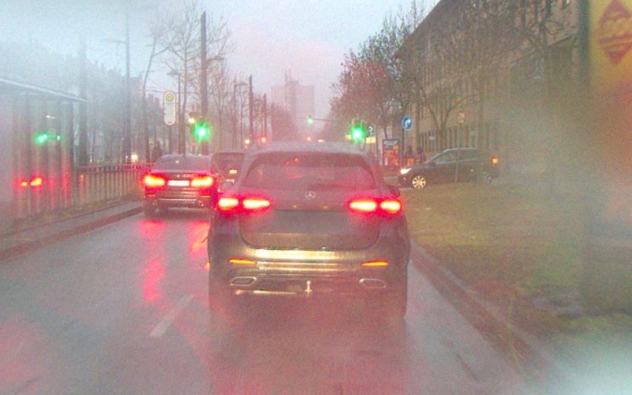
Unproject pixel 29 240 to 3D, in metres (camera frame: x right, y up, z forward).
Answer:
(-4.49, -0.65, 18.96)

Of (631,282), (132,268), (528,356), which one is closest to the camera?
(528,356)

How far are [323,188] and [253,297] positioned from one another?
3.50 feet

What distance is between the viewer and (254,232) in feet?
33.8

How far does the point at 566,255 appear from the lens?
1606 cm

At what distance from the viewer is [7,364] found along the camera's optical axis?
29.1 ft

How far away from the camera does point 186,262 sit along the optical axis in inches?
403

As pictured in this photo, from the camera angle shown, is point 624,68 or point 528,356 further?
point 624,68

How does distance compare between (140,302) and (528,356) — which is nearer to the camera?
(528,356)

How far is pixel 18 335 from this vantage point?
10.1 metres

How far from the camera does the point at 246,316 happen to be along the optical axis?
33.7 ft

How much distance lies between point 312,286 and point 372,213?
79 centimetres

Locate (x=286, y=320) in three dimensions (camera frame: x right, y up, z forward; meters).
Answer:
(-0.25, -1.00, 10.30)

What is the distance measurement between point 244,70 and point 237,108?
31 centimetres

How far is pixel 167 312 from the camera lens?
10.2 metres

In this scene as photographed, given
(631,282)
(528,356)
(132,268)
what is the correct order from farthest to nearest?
(631,282), (132,268), (528,356)

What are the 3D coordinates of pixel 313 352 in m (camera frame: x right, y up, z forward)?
(-0.02, -1.24, 10.12)

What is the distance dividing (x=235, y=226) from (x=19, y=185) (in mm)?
11841

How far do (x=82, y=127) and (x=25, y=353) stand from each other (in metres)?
21.7

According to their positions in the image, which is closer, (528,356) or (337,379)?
(528,356)

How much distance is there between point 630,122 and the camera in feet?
35.5

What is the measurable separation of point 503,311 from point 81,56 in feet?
69.8

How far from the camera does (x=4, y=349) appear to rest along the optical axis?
372 inches
